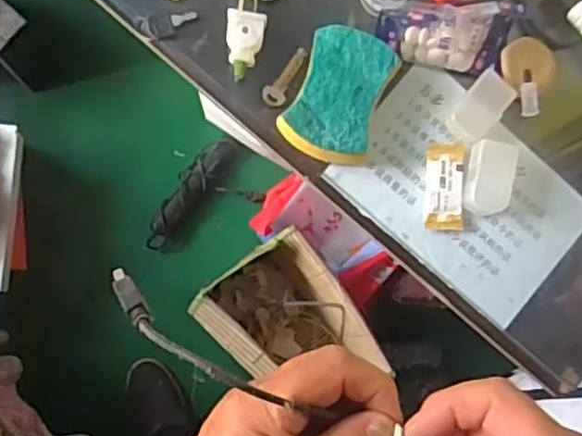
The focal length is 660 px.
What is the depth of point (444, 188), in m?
0.561
